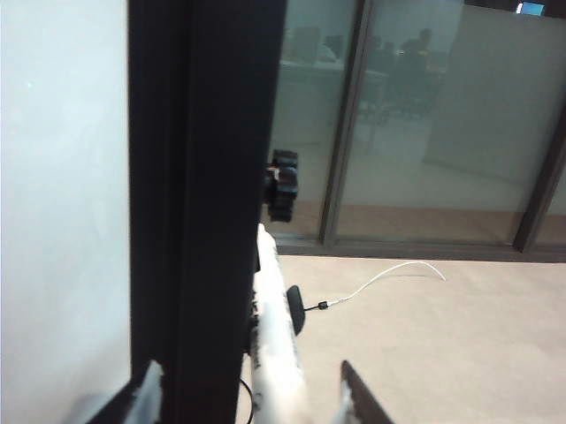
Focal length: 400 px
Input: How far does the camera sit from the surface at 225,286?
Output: 115 mm
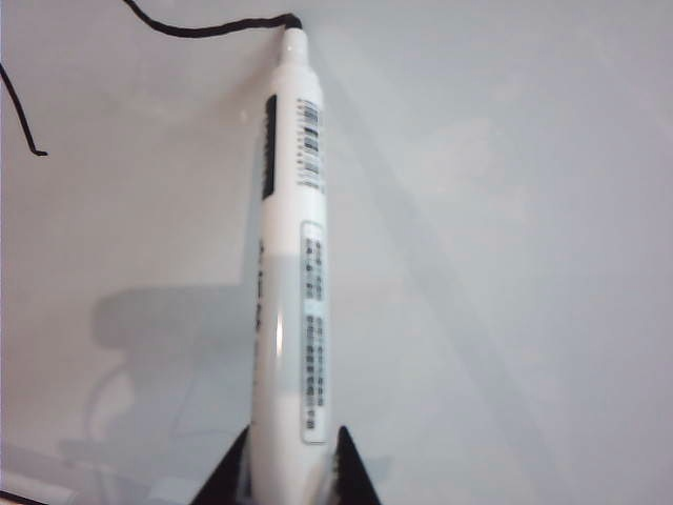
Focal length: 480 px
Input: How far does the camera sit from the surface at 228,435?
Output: 287 mm
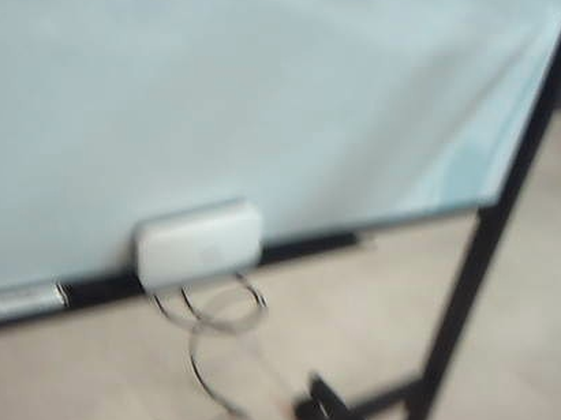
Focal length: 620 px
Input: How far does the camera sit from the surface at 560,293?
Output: 2079 mm
